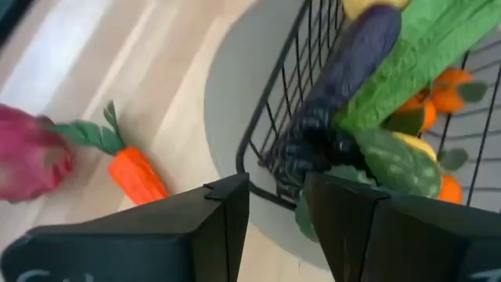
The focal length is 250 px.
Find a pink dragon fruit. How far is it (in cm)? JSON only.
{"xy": [35, 152], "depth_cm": 24.1}
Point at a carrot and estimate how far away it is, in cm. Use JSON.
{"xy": [131, 171], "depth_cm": 26.9}
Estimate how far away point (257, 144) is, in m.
0.31
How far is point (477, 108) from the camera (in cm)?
32.0
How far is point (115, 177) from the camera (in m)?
0.27
